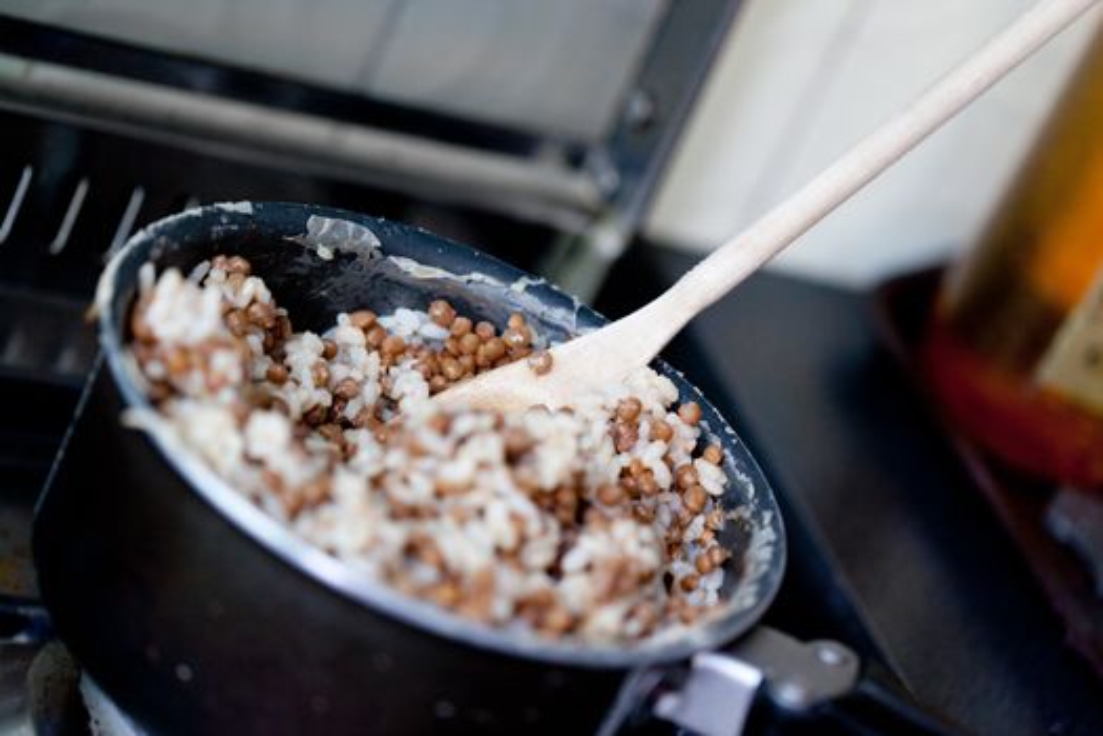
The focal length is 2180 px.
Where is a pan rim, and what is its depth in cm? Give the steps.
Location: (341, 568)
Endpoints: (101, 316), (732, 638)
Size in pixels = sqrt((732 - 101)^2 + (638 - 316)^2) = 708 px
True size: about 15.3 cm
Distance from the camera = focal length * true size / size in pixels = 2180 * 15.3 / 708 = 47.1 cm
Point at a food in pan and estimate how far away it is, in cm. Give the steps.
Location: (435, 467)
Endpoints: (133, 333), (721, 573)
Size in pixels = sqrt((721 - 133)^2 + (573 - 333)^2) = 635 px
True size: about 15.2 cm
Distance from the camera = focal length * true size / size in pixels = 2180 * 15.2 / 635 = 52.2 cm
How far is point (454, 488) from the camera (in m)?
0.508
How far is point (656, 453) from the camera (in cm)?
56.9
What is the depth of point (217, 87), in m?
0.705
